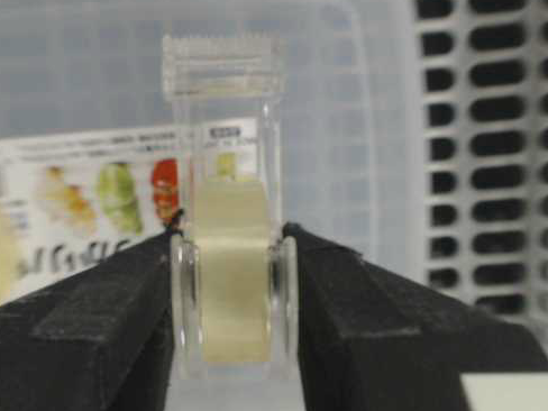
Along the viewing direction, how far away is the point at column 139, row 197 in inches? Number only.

8.6

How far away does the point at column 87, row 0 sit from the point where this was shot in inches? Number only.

8.1

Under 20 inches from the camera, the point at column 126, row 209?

yes

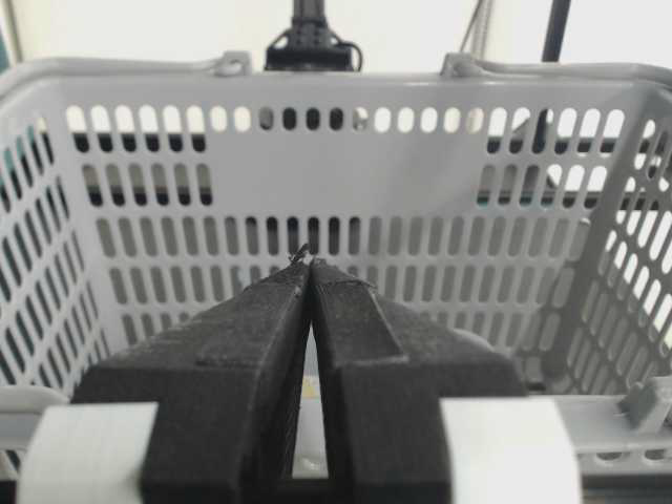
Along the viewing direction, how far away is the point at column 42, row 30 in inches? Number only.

46.6

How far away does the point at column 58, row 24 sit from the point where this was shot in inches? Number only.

46.4

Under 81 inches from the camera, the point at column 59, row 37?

yes

